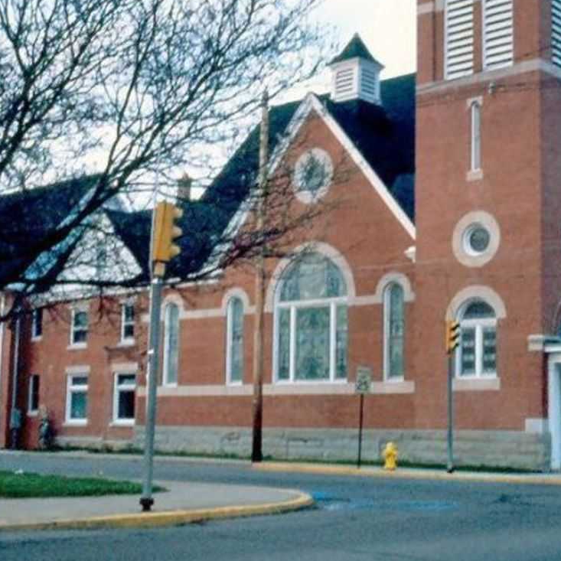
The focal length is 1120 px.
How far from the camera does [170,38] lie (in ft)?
50.4

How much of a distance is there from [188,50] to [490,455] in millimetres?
18398

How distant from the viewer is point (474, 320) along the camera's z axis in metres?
32.0

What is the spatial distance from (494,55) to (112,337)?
18.9 meters

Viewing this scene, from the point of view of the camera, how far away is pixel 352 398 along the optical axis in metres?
35.0

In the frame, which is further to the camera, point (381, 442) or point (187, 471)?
point (381, 442)

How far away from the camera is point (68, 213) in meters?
16.3

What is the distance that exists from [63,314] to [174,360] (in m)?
17.5

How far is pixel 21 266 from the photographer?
53.5ft

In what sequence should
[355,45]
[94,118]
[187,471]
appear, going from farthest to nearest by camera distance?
[355,45]
[187,471]
[94,118]

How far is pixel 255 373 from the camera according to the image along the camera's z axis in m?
33.4

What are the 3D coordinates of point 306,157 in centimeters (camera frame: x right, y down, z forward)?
(48, -227, 2070)

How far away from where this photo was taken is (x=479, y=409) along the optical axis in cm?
3117

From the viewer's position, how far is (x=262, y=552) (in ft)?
36.8

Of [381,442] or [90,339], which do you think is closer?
[381,442]

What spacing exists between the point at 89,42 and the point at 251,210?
12.7 feet

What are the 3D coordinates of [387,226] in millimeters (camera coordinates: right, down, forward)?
(3342, -1671, 35030)

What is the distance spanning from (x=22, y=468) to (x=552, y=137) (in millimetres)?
16749

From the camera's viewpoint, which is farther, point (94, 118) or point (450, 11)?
point (450, 11)

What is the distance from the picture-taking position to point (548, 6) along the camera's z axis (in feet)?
104

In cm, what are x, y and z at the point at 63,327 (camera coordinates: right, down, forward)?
(-853, 186, 4417)

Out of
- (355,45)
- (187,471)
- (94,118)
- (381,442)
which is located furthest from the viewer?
(355,45)

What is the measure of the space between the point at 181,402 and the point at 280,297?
18.9 feet
